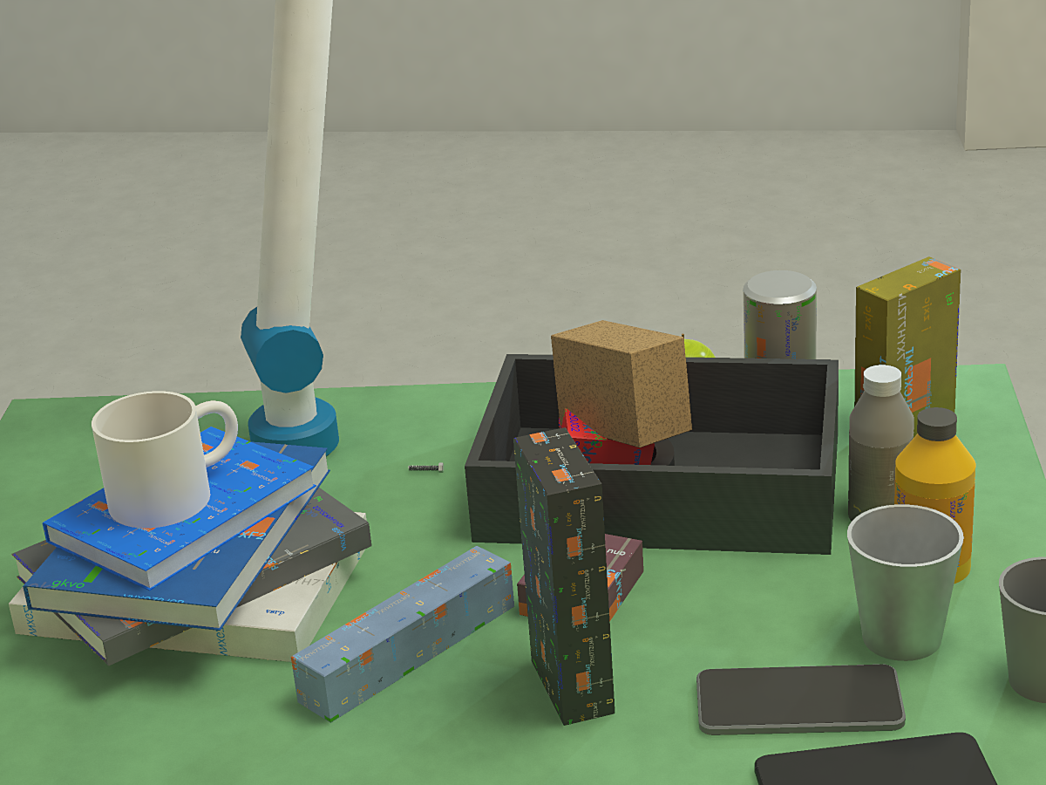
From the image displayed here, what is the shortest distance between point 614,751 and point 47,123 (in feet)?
13.74

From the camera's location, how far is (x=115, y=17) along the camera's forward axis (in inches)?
199.34

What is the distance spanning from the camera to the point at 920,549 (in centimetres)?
149.2

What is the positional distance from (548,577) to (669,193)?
3.29m

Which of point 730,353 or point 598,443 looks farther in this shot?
point 730,353

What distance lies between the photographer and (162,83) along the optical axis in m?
5.13

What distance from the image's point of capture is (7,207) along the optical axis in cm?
480.8

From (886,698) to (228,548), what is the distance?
516mm

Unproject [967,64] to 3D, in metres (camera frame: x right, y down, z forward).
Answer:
(1.045, -0.771, 4.596)

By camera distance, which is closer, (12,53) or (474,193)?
(474,193)

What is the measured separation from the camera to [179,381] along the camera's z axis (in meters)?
3.92

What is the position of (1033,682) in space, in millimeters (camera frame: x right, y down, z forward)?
(367, 208, 1406)

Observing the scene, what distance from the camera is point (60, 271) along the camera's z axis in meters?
4.44

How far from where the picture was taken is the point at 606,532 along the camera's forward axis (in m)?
1.63

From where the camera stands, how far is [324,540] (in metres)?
1.57

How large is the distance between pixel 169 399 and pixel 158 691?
0.759ft

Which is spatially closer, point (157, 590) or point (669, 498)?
point (157, 590)
